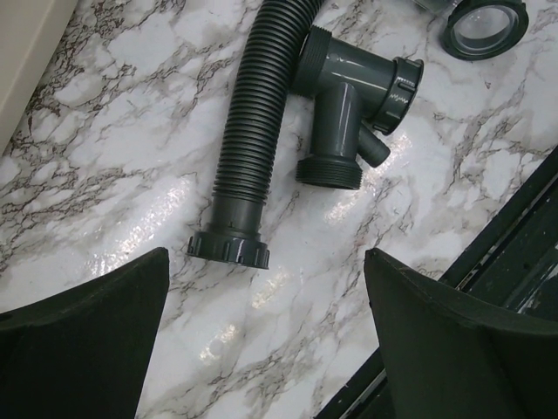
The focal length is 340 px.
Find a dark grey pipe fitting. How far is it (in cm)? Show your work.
Pixel: (355, 85)
Endpoints: (322, 185), (366, 51)
Span in pixels = √((366 - 322)² + (185 - 51)²) = 141 px
True span ≈ 11.8 cm
Distance = focal length × true span / span in pixels = 340 × 11.8 / 141 = 28.5 cm
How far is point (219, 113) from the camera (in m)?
0.309
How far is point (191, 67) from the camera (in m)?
0.304
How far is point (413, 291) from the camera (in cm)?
9.5
